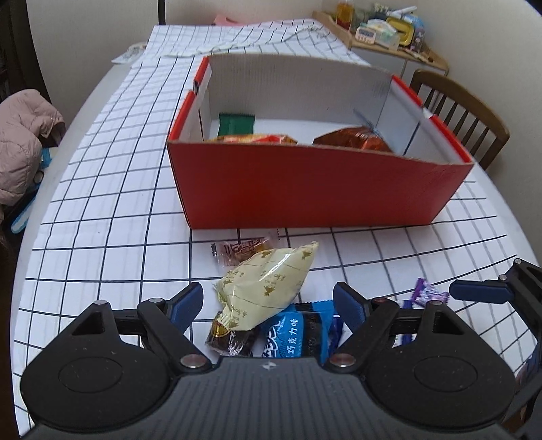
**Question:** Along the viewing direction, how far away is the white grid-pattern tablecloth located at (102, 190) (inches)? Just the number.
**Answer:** 10.7

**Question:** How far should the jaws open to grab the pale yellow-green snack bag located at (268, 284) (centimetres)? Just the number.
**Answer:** 4.4

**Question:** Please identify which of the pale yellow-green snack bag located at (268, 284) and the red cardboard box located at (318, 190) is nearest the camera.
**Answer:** pale yellow-green snack bag

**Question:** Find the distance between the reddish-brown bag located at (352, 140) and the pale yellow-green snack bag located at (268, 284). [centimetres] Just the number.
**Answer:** 20.6

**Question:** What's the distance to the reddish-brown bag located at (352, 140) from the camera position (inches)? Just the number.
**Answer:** 10.9

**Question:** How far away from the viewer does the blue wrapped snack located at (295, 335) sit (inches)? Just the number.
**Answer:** 6.3

